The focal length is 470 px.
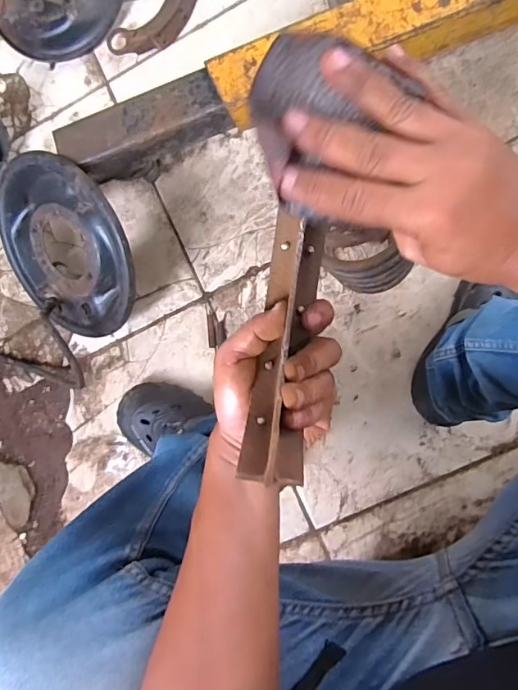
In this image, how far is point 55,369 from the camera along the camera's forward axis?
83.3 cm

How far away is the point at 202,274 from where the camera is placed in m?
0.77

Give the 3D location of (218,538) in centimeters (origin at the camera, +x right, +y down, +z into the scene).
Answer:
(-2.5, 13.0, 33.0)

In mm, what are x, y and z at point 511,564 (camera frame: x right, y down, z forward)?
(182, 156, 334)

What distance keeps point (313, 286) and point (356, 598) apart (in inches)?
9.76

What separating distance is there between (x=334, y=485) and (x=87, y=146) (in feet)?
1.95

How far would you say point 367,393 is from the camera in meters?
0.72

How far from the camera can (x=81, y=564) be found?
0.39m

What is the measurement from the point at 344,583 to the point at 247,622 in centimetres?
12.2

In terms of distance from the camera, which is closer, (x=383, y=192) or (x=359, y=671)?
(x=383, y=192)

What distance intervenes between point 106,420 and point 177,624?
545mm

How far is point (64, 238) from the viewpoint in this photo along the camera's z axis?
84.9 cm

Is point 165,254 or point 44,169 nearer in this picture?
point 44,169

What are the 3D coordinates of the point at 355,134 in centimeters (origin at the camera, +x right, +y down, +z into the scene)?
(4.9, -10.5, 22.9)

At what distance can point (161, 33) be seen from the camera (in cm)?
75.1

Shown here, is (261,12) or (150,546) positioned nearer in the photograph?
(150,546)

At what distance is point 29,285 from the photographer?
2.629 feet

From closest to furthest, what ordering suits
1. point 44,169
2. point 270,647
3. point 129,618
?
point 270,647
point 129,618
point 44,169

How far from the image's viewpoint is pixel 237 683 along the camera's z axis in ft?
0.98

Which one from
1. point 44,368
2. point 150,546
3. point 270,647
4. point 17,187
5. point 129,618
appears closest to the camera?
point 270,647

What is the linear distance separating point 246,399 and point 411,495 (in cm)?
47.3

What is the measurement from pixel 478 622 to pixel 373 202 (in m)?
0.31

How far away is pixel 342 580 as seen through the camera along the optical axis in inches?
16.12
